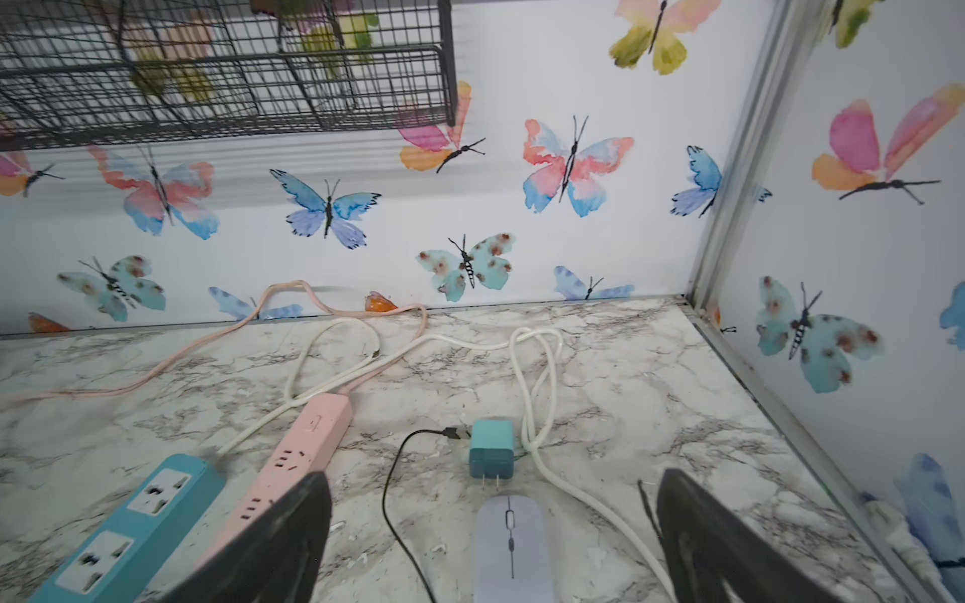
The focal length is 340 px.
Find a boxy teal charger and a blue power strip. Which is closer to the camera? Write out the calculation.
Boxy teal charger: pixel (490, 448), depth ≈ 31.3 cm
Blue power strip: pixel (122, 556), depth ≈ 25.0 cm
Depths: 25.0 < 31.3
Answer: blue power strip
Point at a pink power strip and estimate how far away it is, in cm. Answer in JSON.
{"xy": [303, 453], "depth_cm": 31.5}
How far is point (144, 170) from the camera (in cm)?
44.1
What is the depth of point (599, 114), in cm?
42.4
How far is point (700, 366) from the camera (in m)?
0.412
